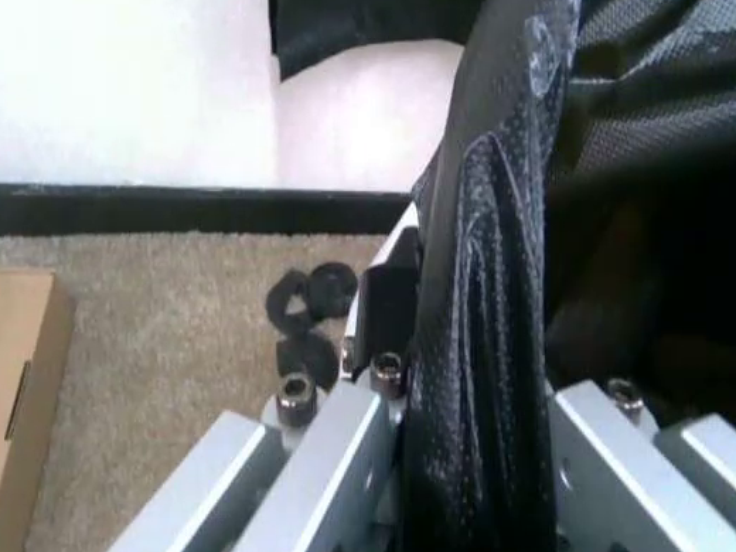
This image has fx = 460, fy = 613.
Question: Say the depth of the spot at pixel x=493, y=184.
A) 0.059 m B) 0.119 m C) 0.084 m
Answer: C

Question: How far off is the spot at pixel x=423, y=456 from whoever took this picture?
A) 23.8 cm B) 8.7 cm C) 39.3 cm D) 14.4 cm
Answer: B

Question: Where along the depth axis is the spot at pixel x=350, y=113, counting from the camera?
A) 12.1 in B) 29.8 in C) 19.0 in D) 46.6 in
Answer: C

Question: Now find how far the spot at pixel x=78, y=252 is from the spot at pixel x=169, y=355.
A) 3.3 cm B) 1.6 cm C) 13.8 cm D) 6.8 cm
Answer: C

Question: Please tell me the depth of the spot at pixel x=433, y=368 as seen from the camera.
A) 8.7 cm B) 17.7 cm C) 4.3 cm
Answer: A

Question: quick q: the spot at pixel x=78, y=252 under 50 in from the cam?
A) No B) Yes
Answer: B

